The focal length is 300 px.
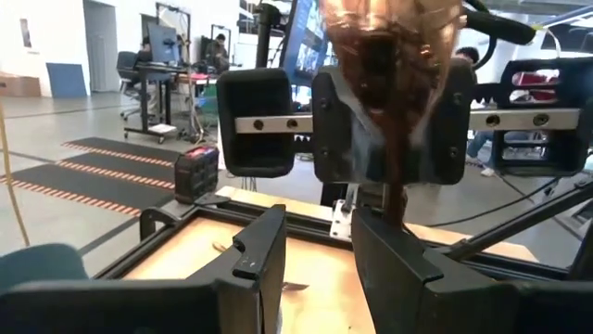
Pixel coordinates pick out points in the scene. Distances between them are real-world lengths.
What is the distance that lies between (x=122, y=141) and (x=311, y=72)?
3.318 metres

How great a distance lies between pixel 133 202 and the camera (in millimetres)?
2391

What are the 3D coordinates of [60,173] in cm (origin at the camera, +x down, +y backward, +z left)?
(3.6, -271.7, 218.3)

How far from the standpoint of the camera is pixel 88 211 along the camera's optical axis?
2.180 metres

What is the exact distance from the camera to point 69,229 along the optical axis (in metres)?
1.958

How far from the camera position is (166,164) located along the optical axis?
3220 mm

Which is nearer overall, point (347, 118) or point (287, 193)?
point (347, 118)

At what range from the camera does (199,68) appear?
4519 millimetres

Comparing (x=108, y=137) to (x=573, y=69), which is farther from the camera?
(x=108, y=137)

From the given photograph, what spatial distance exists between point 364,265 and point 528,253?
0.745 metres

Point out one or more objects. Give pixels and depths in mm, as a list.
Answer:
- spoon (295, 287): 463 mm

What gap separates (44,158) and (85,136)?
856mm

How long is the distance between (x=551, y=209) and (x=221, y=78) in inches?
22.58

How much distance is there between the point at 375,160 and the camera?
0.091 meters

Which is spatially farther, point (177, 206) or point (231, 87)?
point (177, 206)

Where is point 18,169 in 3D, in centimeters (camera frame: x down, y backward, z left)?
(-0.6, -269.7, 254.4)

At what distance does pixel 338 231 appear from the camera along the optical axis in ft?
1.991

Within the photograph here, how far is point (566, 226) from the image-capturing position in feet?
8.961
